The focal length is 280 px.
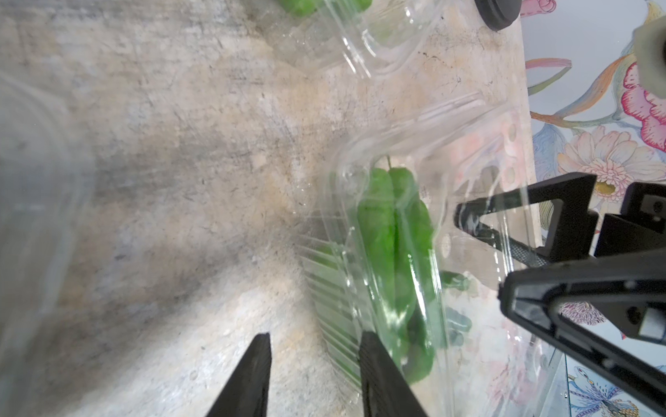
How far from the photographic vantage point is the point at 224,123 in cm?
11.8

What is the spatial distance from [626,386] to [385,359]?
0.076m

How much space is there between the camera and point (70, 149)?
0.280 feet

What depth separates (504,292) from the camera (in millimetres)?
98

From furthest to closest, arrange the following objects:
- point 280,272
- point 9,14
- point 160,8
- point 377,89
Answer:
1. point 377,89
2. point 280,272
3. point 160,8
4. point 9,14

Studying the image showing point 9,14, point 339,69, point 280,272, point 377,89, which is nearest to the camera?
point 9,14

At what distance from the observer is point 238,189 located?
0.123 m

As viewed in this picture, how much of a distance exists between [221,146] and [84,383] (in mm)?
91

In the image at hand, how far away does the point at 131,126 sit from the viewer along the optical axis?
96 mm

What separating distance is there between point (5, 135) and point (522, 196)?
236 mm

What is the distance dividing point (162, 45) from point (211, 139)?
37 millimetres

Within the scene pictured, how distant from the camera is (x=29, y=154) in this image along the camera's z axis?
0.259 feet

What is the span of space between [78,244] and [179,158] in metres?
0.042

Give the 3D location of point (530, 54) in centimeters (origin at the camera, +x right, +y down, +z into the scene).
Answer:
(30.9, -22.7, 44.3)

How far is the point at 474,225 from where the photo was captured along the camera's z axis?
0.183 m

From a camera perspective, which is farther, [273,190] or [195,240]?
[273,190]

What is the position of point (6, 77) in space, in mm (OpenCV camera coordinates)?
(-98, -37, 75)

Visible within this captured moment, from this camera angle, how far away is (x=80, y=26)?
0.279ft

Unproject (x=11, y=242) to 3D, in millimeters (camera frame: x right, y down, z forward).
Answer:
(-96, 10, 78)

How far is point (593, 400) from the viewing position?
53.3 cm

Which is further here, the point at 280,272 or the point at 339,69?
the point at 339,69

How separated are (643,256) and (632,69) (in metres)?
0.458

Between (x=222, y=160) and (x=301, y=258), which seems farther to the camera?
(x=301, y=258)
